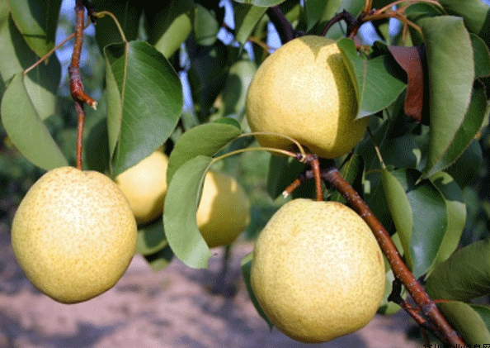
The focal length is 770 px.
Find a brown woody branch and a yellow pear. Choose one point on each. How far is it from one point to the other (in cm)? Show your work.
Brown woody branch: pixel (390, 257), depth: about 50.1 cm
Yellow pear: pixel (317, 271), depth: about 47.0 cm
Gap across the image: about 5.1 cm
Depth gap = 50.1 - 47.0 = 3.1 cm
Total distance = sqrt(gap across the image^2 + depth gap^2) = sqrt(5.1^2 + 3.1^2) = 6.0 cm
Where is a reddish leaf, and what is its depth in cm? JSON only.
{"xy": [413, 78], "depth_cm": 47.8}
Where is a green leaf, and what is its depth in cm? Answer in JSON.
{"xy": [449, 90], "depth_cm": 45.6}
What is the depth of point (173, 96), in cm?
52.2
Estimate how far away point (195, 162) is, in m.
0.504
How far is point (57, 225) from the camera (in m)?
0.489
